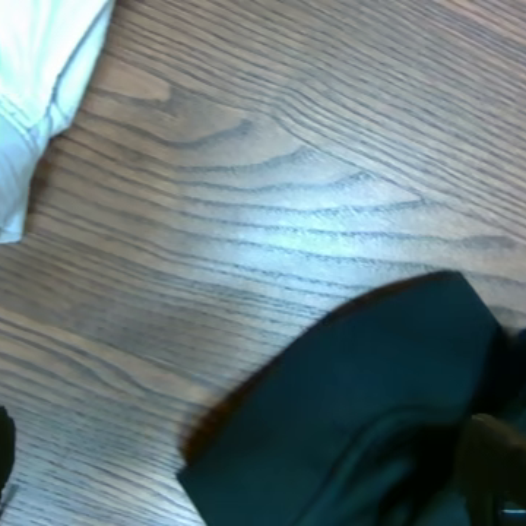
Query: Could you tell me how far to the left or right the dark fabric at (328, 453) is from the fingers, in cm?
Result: Right by 4.3 centimeters
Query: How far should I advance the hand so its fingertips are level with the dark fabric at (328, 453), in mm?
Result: 96 millimeters
